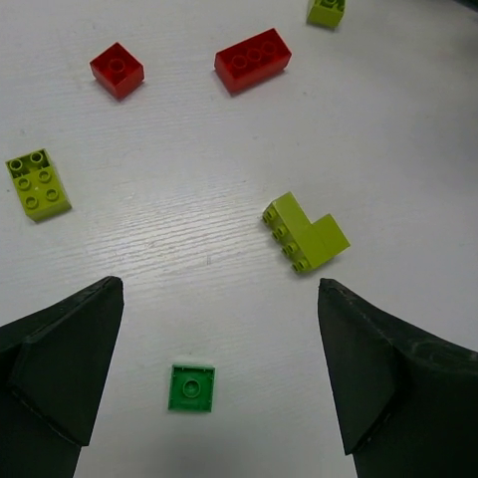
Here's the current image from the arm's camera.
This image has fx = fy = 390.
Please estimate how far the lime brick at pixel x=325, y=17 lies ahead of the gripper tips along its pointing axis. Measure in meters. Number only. 0.333
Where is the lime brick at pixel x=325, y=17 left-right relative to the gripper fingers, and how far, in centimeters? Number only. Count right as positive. +9.4
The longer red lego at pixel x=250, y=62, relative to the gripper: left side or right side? right
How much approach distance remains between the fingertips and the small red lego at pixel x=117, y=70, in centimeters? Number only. 24.6
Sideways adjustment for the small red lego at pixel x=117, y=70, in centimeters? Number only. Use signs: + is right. -9.6
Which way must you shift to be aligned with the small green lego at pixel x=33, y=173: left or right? left
